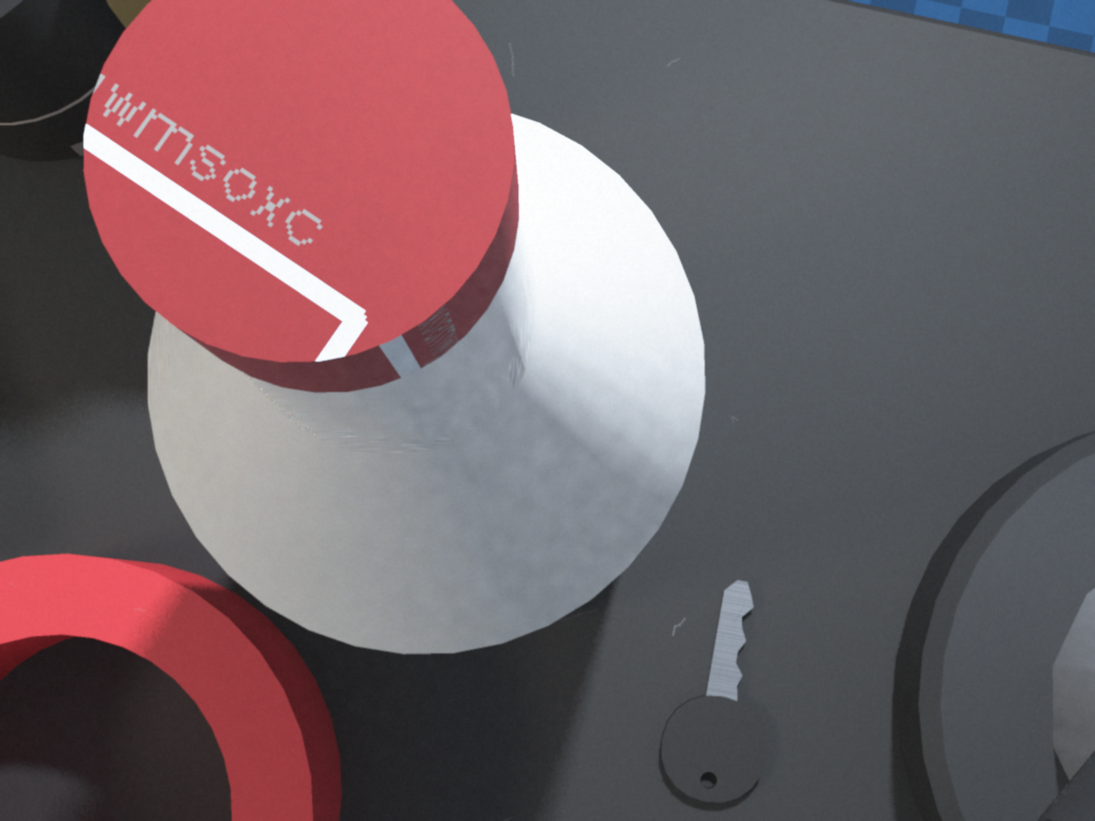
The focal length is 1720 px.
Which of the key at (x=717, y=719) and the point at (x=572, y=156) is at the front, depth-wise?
the point at (x=572, y=156)
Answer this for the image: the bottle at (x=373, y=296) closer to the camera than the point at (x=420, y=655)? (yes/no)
yes
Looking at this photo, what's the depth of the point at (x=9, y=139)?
~0.402 meters
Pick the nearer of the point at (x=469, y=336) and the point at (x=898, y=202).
the point at (x=469, y=336)
